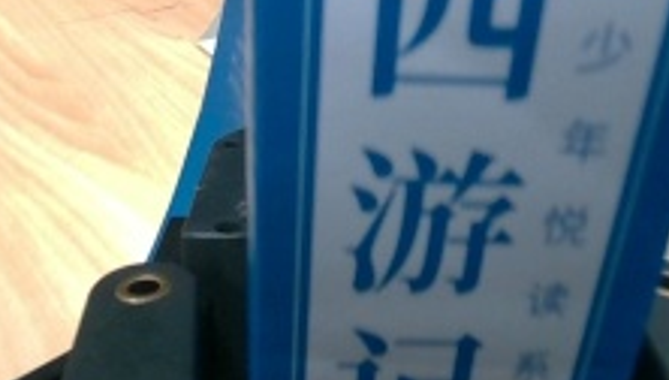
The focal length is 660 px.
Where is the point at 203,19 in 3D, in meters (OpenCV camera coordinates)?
(-0.098, -0.128, 0.479)

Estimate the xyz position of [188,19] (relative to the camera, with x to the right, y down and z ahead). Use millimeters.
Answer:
(-109, -127, 475)

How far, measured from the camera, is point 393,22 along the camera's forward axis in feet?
0.16

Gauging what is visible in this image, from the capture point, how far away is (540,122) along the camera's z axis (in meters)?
0.05

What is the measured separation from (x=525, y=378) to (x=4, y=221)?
11.24 inches

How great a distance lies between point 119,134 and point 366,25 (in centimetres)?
33.4

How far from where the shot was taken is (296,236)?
5.7cm

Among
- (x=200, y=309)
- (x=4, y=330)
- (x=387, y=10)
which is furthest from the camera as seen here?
(x=4, y=330)

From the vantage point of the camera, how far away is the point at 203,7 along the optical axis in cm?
49.3

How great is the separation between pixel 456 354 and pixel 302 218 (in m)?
0.02

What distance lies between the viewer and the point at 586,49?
4.9 cm

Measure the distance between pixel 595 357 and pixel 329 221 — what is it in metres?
0.03

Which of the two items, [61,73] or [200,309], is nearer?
[200,309]

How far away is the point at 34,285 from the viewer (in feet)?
0.89

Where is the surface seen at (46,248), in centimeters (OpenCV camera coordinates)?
(-12.7, 2.6, 28.7)

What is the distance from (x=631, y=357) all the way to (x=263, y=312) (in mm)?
34

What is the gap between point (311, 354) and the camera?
0.207 ft

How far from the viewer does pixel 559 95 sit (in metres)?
0.05

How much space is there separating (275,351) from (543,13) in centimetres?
3.8

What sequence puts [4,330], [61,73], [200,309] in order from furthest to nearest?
[61,73] > [4,330] > [200,309]

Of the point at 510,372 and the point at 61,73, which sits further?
the point at 61,73

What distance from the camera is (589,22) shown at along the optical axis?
0.157ft
